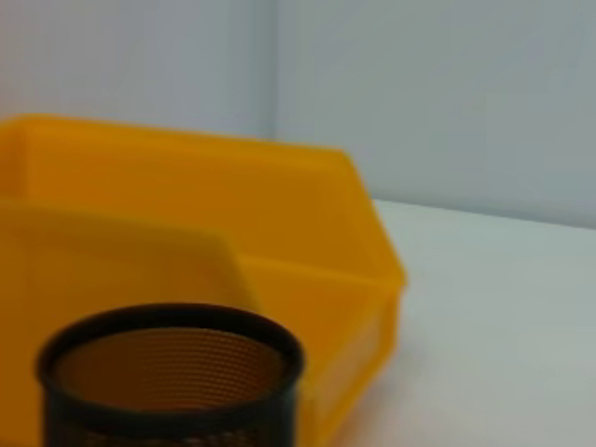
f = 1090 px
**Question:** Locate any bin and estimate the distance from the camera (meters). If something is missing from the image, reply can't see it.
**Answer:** (101,255), 0.425 m

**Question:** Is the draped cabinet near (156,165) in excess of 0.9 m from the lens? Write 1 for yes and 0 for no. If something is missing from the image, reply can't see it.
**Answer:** can't see it

